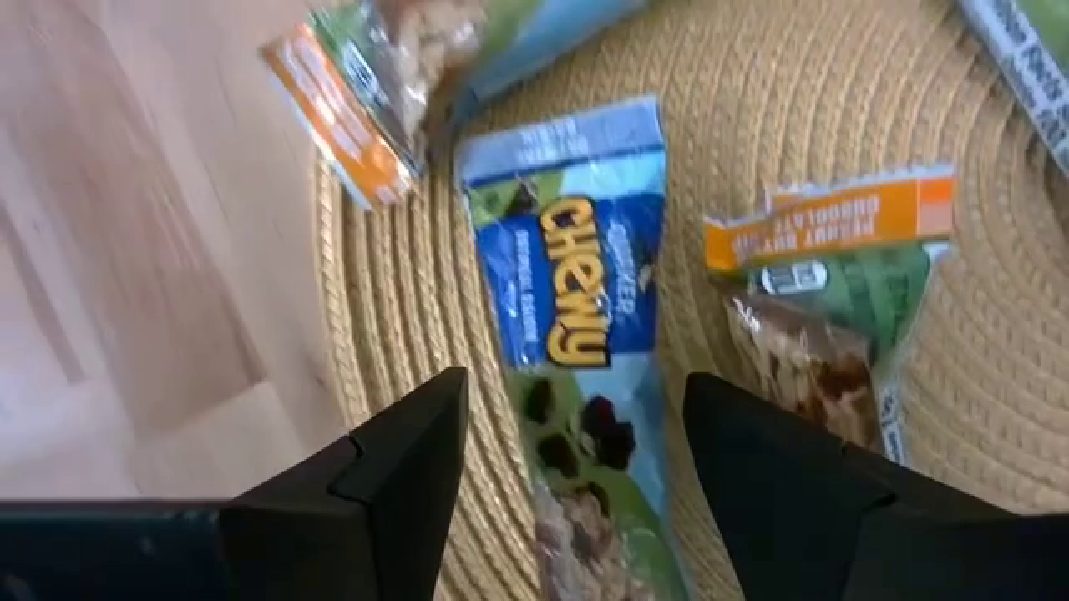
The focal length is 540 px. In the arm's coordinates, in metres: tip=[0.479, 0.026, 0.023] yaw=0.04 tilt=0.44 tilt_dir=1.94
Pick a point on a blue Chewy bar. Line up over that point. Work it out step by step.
Blue Chewy bar: pixel (560, 286)
Going straight down, the gripper lands at: (588, 399)
Error right in the picture ≈ -0.004 m
Error up in the picture ≈ 0.021 m
Picture right, in the arm's axes = (cos(yaw), sin(yaw)) = (cos(0.04), sin(0.04)) = (0.999, 0.040)
Picture up, in the arm's axes = (-sin(yaw), cos(yaw)) = (-0.040, 0.999)
Move = error right * picture right + error up * picture up = -0.004 * (0.999, 0.040) + 0.021 * (-0.040, 0.999) = (-0.005, 0.021) m
Target = tip + move = (0.479, 0.026) + (-0.005, 0.021) = (0.474, 0.047) m
Length of the move = sqrt((-0.005)^2 + 0.021^2) = 0.022 m
Lined up before moving (within 0.02 m)? 0.022 >= 0.02, so no
